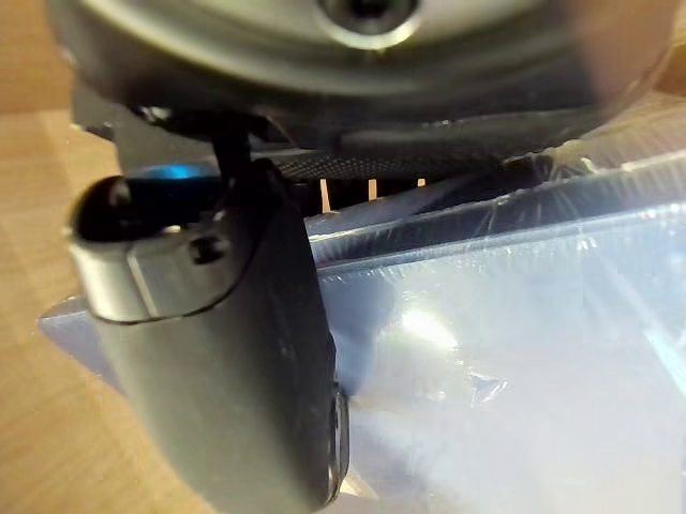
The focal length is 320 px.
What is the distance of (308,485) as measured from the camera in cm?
8.4

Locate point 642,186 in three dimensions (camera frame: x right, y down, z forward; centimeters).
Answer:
(5.8, -1.5, 6.4)

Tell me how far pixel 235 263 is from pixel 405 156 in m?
0.04

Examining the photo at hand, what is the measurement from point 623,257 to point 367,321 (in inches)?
2.42

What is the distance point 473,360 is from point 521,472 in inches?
2.67

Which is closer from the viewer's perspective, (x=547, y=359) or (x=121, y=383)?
(x=121, y=383)

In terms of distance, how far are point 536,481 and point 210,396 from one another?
0.430 ft

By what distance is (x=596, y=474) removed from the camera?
11.5 centimetres

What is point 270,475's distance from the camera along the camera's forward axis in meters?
0.07

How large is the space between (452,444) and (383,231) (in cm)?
9.2

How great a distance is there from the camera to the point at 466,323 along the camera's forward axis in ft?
0.29

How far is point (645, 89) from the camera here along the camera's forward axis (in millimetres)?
56

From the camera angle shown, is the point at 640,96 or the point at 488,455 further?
the point at 488,455

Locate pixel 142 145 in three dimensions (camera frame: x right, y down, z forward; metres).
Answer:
(-0.034, -0.019, 0.053)

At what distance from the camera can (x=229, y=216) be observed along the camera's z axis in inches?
2.09

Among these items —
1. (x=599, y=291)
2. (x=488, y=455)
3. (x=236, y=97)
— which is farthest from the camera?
(x=488, y=455)

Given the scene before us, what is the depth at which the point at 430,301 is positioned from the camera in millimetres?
85

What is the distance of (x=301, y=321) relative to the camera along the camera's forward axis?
76mm

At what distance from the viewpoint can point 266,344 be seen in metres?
0.07

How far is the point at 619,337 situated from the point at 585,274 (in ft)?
0.08

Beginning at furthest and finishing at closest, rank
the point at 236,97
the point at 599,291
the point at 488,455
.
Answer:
the point at 488,455 > the point at 599,291 > the point at 236,97

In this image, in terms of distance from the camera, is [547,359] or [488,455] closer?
[547,359]

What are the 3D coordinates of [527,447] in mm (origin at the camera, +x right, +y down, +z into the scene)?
(63, 65, 116)
